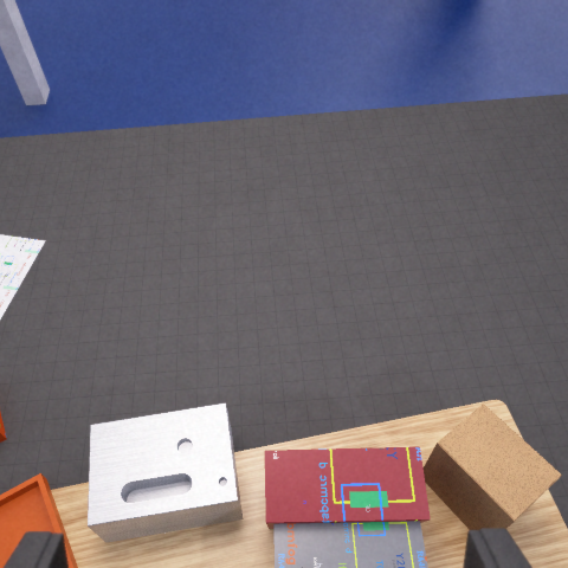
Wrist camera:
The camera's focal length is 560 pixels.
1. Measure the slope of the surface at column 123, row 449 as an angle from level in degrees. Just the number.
0
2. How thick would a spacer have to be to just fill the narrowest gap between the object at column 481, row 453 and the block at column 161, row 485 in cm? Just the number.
14
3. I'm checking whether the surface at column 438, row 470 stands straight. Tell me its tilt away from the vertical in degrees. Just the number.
0
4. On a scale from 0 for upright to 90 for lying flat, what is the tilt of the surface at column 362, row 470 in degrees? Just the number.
80
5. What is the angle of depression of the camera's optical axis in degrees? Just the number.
53
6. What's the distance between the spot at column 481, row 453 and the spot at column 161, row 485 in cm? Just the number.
23
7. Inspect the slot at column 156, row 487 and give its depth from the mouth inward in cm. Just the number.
2
